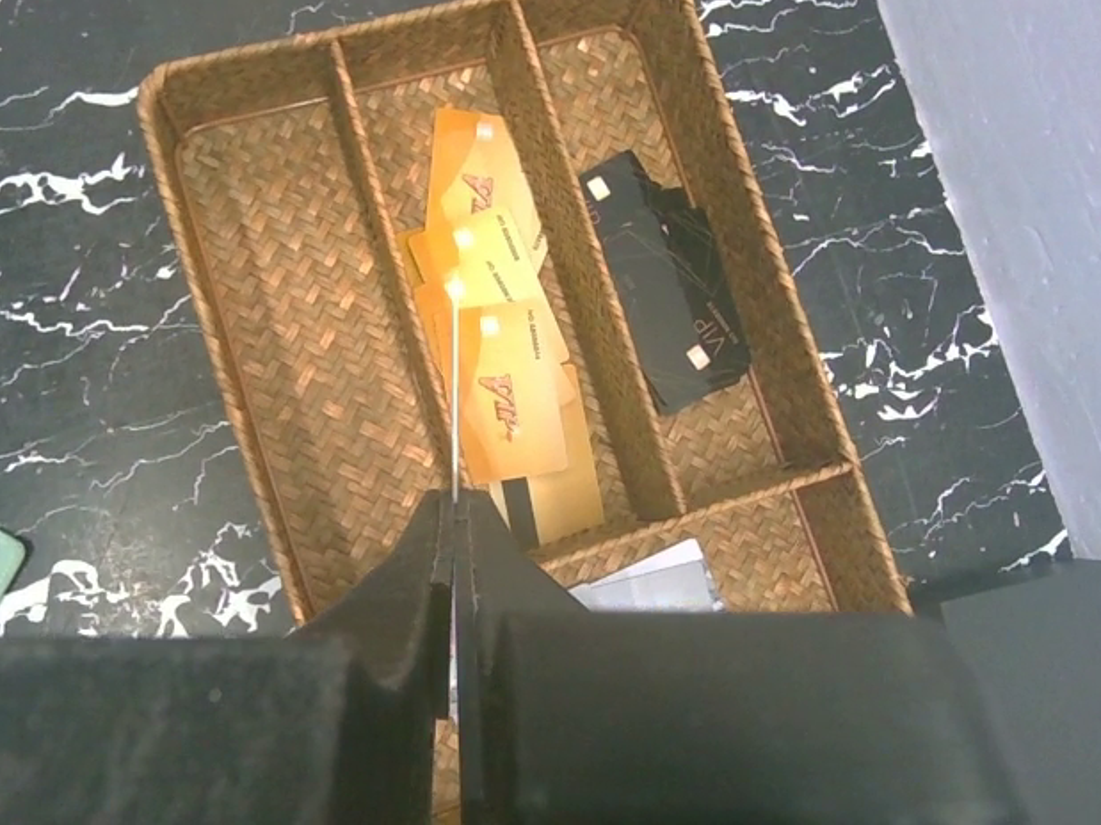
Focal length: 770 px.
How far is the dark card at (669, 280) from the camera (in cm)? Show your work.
Physical size ≈ 13.0 cm
Edges: (627, 153), (707, 393)
Size in the image = √((707 - 627)² + (393 - 153)²) = 253 px
Depth = focal length · physical size / size in the image = 770 · 13.0 / 253 = 39.6 cm
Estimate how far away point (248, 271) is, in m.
0.377
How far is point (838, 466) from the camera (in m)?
0.339
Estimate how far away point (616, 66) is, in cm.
41.1
